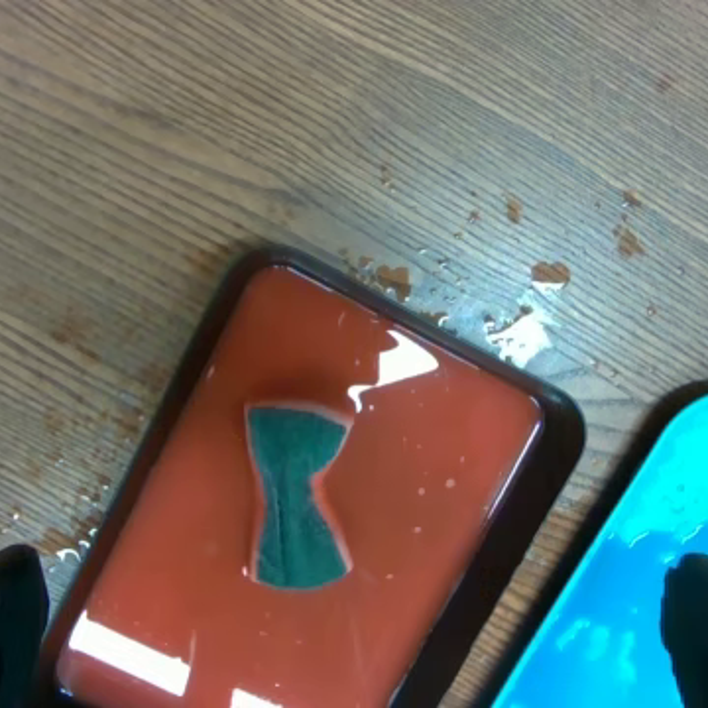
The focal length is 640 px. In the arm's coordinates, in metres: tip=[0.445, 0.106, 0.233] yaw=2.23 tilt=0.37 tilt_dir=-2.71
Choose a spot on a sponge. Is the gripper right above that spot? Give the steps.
Sponge: at (299, 431)
Going straight down, the gripper lands at: (314, 379)
Offset right in the picture ≈ -0.007 m
Offset up in the picture ≈ -0.022 m
Picture right, in the arm's axes = (cos(yaw), sin(yaw)) = (cos(2.23), sin(2.23)) = (-0.612, 0.790)
Picture up, in the arm's axes = (-sin(yaw), cos(yaw)) = (-0.790, -0.612)
Move = offset right × picture right + offset up × picture up = -0.007 × (-0.612, 0.790) + (-0.022) × (-0.790, -0.612) = (0.022, 0.008) m
Target = tip + move = (0.445, 0.106) + (0.022, 0.008) = (0.467, 0.114) m
Distance to move = √(0.022² + 0.008²) = 0.023 m
Lined up (within 0.02 m)? 0.023 ≥ 0.02, so no
